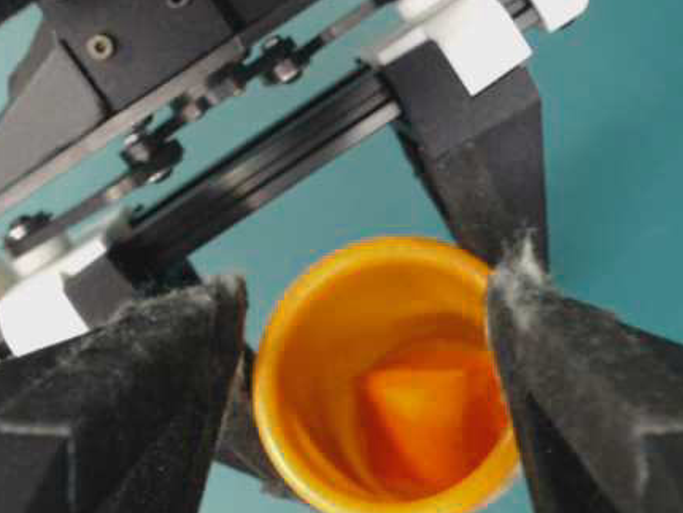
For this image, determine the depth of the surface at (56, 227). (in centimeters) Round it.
20 cm
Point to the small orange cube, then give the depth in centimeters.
(418, 415), 17 cm
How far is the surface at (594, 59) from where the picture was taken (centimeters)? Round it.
34 cm
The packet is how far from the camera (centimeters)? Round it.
I can't find the packet in this picture.
